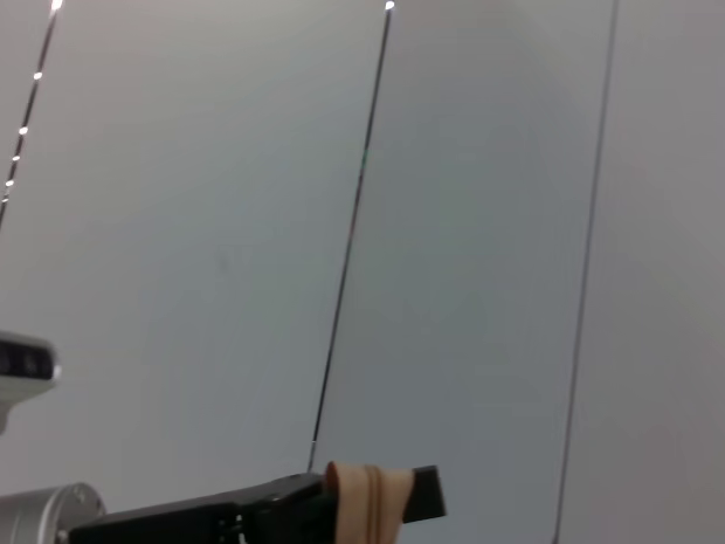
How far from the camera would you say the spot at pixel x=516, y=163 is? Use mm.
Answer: 703 mm
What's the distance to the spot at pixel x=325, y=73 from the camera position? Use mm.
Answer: 935 mm
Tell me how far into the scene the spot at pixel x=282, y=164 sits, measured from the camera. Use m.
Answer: 0.895 m
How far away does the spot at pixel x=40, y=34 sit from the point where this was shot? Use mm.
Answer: 769 mm
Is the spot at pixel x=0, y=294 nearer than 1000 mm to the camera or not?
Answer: yes
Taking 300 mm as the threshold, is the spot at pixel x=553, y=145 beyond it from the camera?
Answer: yes
